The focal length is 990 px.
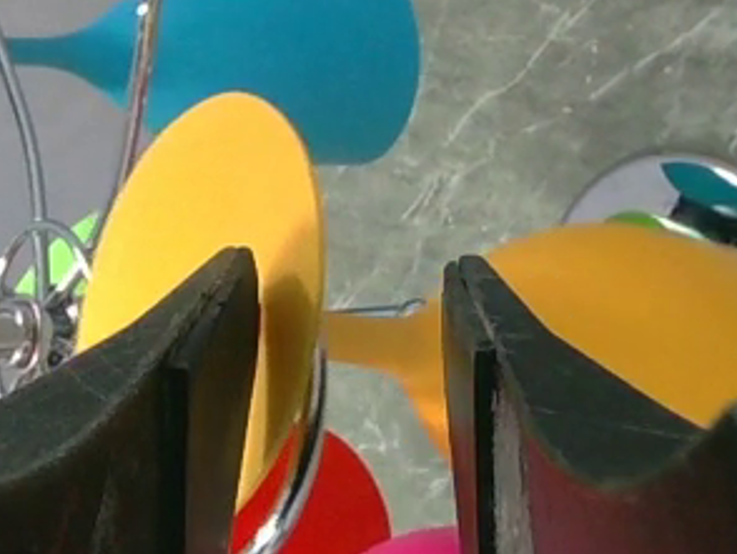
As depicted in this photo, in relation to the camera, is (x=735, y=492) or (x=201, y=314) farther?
(x=201, y=314)

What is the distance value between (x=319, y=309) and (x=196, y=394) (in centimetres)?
3.8

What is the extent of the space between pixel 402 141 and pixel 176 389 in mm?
513

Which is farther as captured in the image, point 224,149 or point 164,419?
point 224,149

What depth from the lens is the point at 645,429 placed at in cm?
8.1

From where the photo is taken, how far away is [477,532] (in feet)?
0.370

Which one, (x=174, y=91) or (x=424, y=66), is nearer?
(x=174, y=91)

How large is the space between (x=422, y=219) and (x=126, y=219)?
41.5 centimetres

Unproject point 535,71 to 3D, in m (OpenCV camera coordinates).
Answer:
(0.092, -0.113, 0.532)

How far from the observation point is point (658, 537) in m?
0.048

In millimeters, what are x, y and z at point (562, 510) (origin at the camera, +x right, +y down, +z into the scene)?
(12, 14, 62)

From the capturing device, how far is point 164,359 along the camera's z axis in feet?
0.339

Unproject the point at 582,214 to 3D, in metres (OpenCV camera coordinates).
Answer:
(0.107, -0.032, 0.490)

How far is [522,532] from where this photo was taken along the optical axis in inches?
3.15

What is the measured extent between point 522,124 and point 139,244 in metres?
0.385

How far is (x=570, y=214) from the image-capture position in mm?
501

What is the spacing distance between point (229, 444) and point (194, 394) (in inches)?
1.13

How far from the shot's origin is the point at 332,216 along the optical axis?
655mm

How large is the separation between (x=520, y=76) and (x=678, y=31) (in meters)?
0.098

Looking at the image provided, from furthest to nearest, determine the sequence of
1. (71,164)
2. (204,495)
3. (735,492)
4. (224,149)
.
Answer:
(71,164)
(224,149)
(204,495)
(735,492)

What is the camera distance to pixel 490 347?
104 mm

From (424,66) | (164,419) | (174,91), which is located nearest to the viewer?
(164,419)

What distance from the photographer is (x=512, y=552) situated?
86 mm
